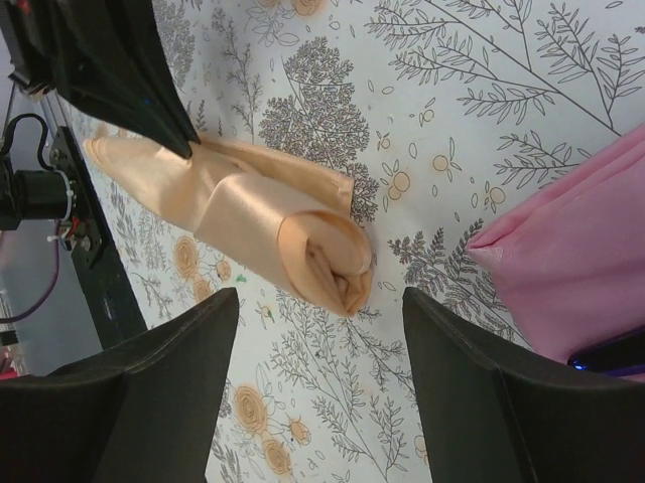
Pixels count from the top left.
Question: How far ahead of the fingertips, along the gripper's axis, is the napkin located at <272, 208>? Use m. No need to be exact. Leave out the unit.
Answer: 0.07

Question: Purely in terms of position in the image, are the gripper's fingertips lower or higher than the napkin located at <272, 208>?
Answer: lower

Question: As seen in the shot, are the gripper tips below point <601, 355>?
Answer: no

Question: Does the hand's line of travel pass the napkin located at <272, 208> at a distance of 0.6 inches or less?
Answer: no

